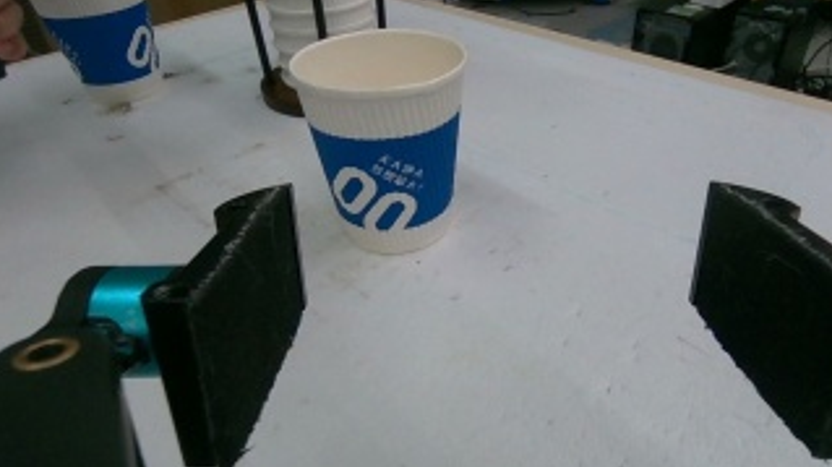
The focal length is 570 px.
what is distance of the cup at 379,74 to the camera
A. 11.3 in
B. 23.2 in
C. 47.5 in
A. 11.3 in
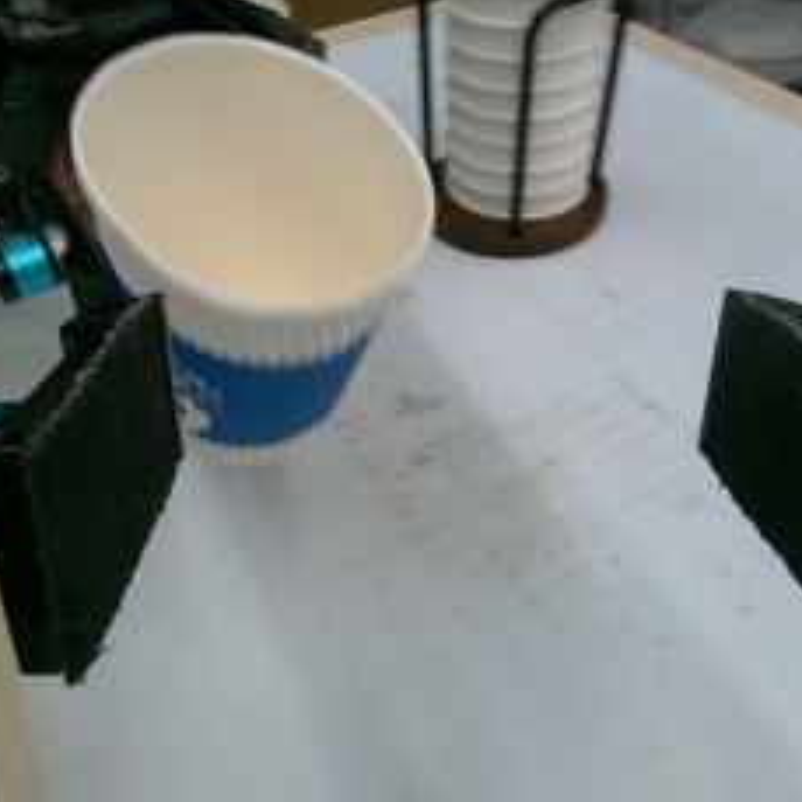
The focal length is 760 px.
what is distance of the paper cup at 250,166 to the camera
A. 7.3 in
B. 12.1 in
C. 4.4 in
A. 7.3 in
